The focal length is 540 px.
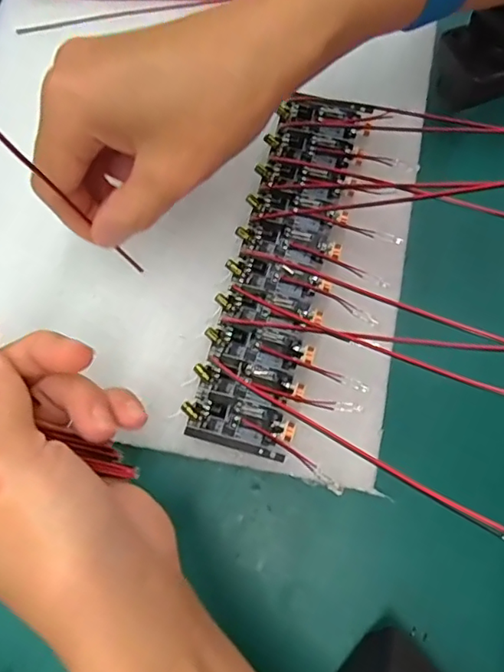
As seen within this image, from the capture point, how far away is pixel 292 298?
229mm

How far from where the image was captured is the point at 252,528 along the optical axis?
0.229 meters

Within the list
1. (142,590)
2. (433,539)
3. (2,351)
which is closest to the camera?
(142,590)

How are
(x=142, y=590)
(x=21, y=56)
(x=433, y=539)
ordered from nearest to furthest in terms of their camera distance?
1. (x=142, y=590)
2. (x=433, y=539)
3. (x=21, y=56)

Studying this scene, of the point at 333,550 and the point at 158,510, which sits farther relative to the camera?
the point at 333,550

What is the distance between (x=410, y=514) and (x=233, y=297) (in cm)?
11.5

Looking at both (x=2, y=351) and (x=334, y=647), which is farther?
(x=334, y=647)

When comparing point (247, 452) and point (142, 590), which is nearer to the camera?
point (142, 590)

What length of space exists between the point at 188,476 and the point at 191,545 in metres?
0.028

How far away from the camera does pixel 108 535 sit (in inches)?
6.10

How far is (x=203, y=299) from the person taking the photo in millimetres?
233

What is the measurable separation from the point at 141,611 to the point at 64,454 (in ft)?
0.155

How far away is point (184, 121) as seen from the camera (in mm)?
164

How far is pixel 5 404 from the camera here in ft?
0.549

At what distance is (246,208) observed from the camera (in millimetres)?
238

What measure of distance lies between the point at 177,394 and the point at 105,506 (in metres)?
0.072

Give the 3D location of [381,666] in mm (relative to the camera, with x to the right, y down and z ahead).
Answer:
(45, 113, 192)

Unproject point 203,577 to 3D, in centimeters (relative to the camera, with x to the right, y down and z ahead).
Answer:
(-1.9, 9.8, 22.9)

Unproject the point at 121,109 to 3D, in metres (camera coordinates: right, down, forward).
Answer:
(-0.040, -0.070, 0.161)

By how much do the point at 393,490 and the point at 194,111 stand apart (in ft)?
0.536

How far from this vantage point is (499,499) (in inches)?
8.92

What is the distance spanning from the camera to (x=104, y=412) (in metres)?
0.181

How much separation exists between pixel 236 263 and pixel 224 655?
0.466 ft
